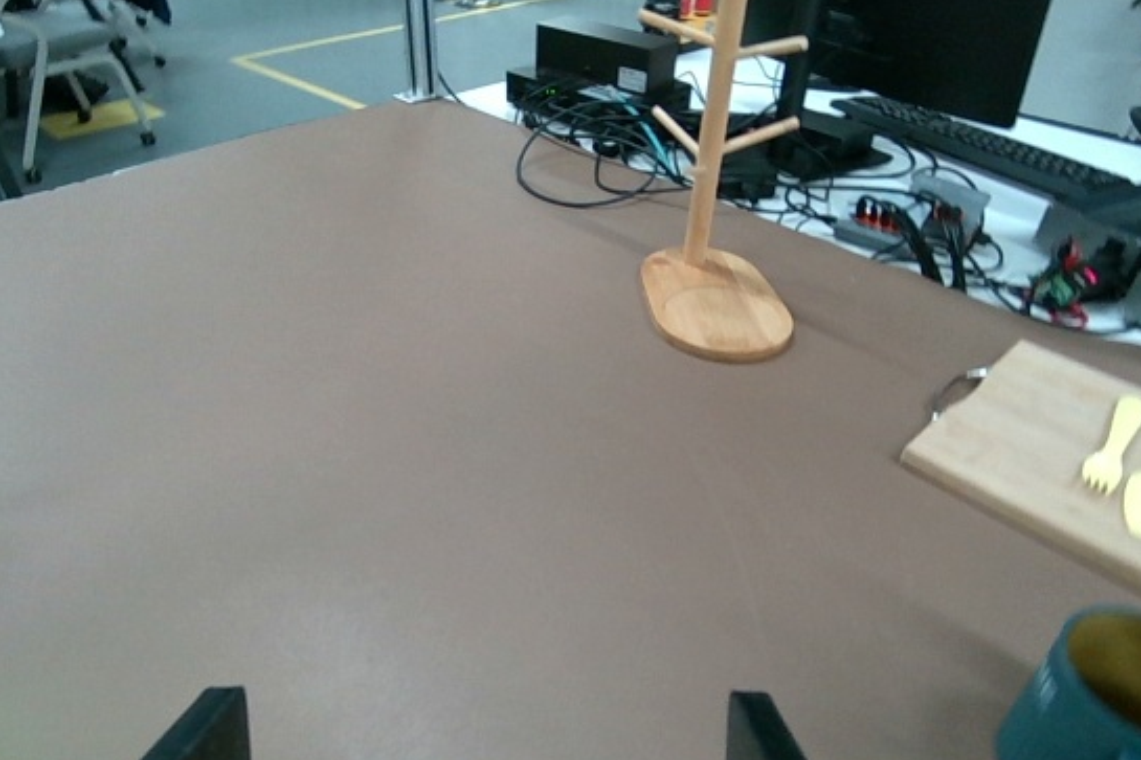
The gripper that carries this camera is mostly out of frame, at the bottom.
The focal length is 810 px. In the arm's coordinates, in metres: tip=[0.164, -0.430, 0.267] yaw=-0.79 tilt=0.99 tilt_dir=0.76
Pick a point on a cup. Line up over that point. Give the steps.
Cup: at (1087, 756)
Going straight down, the gripper lands: below the image
Error right in the image ≈ 0.281 m
Error up in the image ≈ 0.116 m
Image right, in the arm's axes = (cos(yaw), sin(yaw)) = (cos(-0.79), sin(-0.79)) = (0.704, -0.710)
Image up, in the arm's axes = (-sin(yaw), cos(yaw)) = (0.710, 0.704)
Move = error right * image right + error up * image up = 0.281 * (0.704, -0.710) + 0.116 * (0.710, 0.704) = (0.280, -0.118) m
Target = tip + move = (0.164, -0.430) + (0.280, -0.118) = (0.444, -0.548) m
Length of the move = sqrt(0.280^2 + (-0.118)^2) = 0.304 m
Lined up before moving (within 0.02 m)? 0.304 >= 0.02, so no
